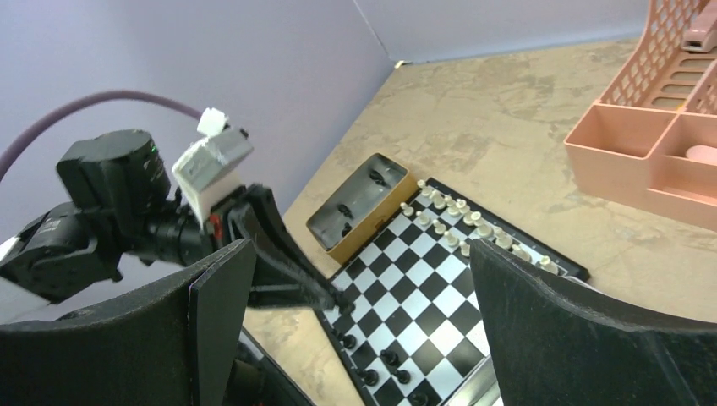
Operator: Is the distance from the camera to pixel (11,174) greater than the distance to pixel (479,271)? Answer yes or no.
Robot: yes
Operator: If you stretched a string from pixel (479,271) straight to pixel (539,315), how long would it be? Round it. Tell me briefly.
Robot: About 5cm, straight-line.
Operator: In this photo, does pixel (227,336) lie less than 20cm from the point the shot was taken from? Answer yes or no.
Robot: yes
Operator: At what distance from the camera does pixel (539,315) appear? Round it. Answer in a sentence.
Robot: The depth is 9cm.
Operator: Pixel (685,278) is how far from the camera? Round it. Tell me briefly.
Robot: Estimated at 34cm.
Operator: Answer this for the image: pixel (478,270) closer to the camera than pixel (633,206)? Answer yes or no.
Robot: yes
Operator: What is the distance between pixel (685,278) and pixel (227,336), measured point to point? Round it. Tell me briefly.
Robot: ~42cm
